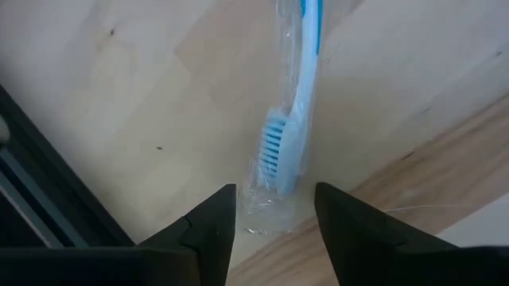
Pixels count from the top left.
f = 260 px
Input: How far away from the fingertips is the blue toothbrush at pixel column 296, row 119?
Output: ~3.1 centimeters
